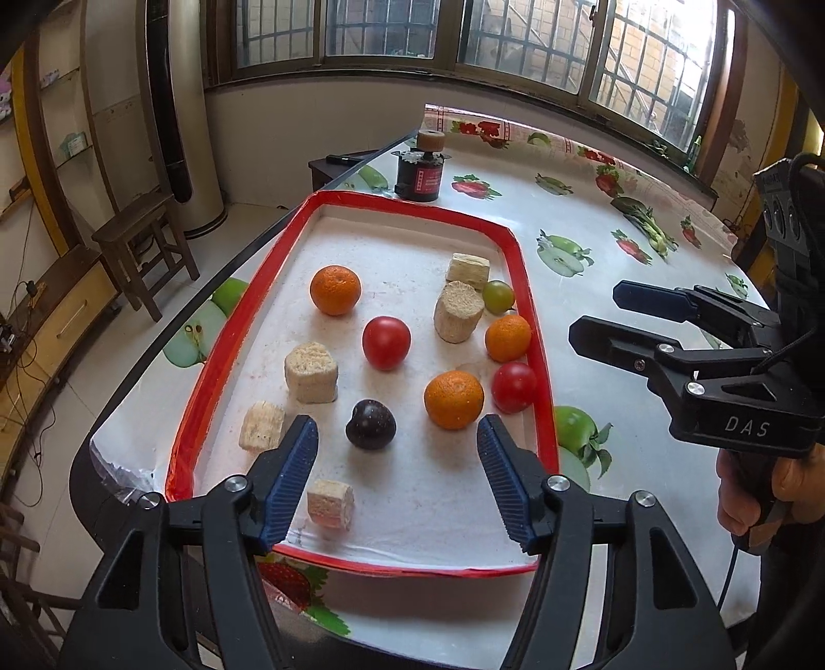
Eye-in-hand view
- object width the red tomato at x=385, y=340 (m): 0.030
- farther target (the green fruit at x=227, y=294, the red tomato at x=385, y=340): green fruit
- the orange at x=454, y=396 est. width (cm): 3.4
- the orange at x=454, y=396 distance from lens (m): 0.171
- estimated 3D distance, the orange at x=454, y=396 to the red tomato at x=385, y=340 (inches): 2.1
